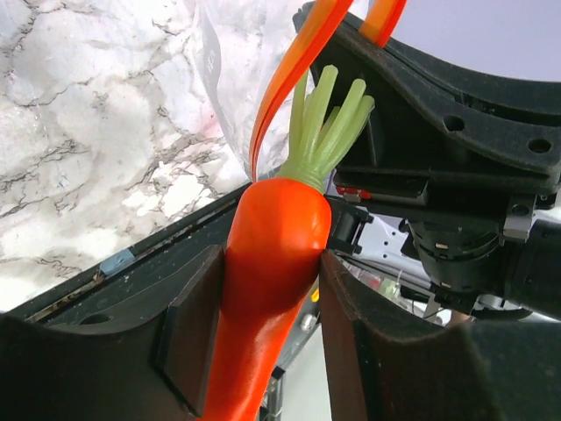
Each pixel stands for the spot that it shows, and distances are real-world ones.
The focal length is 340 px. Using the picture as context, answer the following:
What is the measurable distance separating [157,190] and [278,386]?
696 millimetres

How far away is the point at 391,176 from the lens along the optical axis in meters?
0.17

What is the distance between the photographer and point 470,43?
587 millimetres

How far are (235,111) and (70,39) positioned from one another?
0.20m

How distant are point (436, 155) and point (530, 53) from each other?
0.56m

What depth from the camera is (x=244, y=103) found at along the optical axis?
0.42 m

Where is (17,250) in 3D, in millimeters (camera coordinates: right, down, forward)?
(-198, 27, 253)

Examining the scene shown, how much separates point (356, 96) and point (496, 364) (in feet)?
0.45

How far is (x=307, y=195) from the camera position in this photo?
0.14 metres

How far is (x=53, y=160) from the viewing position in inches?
9.96

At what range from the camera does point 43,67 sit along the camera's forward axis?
0.749 ft

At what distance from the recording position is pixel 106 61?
26.2cm

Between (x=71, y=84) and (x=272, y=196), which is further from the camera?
(x=71, y=84)

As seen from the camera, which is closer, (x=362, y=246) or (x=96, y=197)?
(x=96, y=197)

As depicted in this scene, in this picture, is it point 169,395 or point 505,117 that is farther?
point 505,117

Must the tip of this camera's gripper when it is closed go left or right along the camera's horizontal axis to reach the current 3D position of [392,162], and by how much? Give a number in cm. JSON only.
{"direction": "right", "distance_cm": 6.1}

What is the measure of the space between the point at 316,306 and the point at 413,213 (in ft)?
2.54

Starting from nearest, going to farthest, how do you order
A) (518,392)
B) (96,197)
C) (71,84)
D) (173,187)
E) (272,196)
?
1. (518,392)
2. (272,196)
3. (71,84)
4. (96,197)
5. (173,187)

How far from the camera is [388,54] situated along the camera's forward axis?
14.5cm

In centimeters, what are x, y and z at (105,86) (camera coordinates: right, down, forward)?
(-14.0, -10.1, 26.8)

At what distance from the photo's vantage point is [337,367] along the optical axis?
0.289ft

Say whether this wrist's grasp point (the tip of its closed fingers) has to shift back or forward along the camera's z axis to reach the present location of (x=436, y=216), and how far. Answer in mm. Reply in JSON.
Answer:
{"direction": "forward", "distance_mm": 19}

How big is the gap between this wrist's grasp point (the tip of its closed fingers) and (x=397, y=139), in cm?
8.6

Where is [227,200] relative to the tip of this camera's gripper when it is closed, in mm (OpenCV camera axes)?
(-67, -38, 306)

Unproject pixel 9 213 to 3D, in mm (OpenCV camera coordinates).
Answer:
(-193, -1, 240)

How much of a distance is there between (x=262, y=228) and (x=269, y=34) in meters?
0.36

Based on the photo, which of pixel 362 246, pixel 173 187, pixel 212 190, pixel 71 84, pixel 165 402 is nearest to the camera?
pixel 165 402
